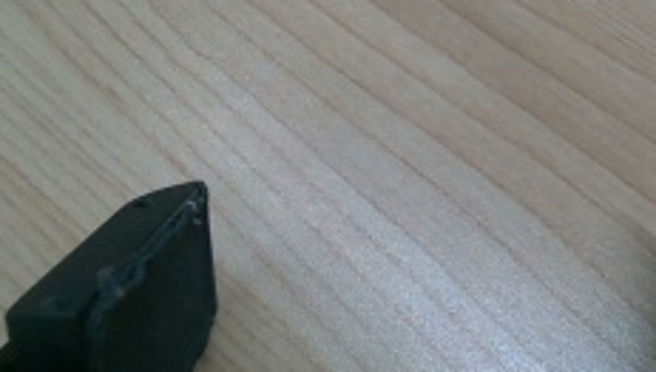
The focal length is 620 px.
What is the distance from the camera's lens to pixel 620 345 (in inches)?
3.73

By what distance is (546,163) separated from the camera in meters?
0.11

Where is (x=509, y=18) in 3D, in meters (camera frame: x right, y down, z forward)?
(0.039, -0.036, 0.129)

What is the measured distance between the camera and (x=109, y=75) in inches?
5.22

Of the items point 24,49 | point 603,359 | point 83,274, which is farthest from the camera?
point 24,49

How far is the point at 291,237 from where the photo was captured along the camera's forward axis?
0.11 m

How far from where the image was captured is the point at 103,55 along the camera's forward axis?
135mm

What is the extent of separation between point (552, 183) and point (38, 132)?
0.326 feet

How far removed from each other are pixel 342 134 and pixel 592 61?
54mm

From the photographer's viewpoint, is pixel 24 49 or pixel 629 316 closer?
pixel 629 316

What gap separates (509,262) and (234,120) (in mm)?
59

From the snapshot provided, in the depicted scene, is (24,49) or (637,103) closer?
(637,103)

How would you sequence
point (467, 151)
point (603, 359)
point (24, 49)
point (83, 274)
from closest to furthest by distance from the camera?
point (83, 274) < point (603, 359) < point (467, 151) < point (24, 49)

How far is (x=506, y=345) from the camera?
0.319ft

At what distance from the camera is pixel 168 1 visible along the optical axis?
0.462ft

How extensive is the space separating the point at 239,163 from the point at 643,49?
0.279ft

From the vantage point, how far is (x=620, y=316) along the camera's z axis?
0.10 m

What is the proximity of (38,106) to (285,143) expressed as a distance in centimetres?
5.1

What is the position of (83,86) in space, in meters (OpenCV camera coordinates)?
(-0.049, -0.020, 0.132)

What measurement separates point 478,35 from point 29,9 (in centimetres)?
9.9

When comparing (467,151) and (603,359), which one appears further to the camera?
(467,151)

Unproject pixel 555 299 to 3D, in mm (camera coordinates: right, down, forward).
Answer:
(38, 19, 100)

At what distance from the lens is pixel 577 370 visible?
9.4 centimetres
